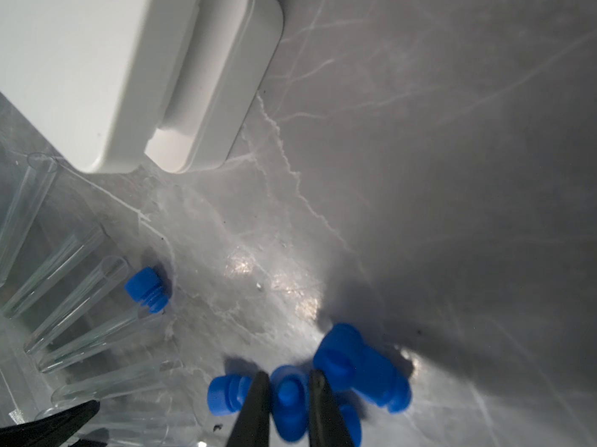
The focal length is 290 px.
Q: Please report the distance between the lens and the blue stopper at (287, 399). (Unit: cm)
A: 8.2 centimeters
